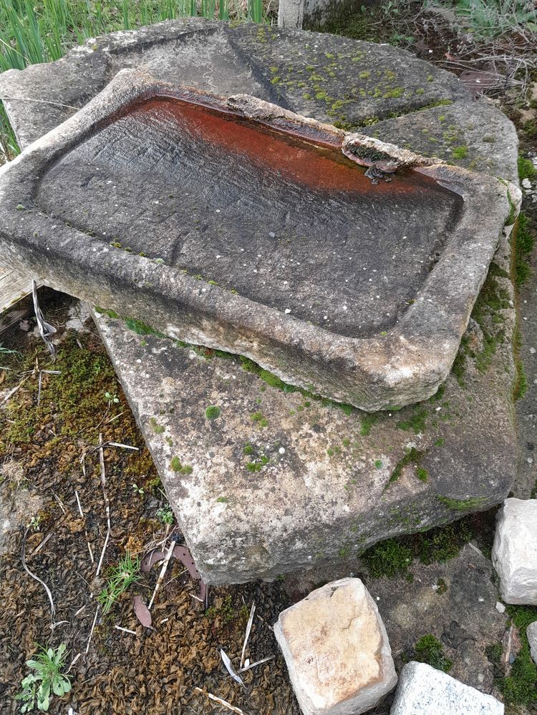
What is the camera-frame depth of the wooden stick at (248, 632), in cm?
108.2
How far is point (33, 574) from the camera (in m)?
1.130
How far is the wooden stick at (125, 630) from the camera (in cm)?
108.9
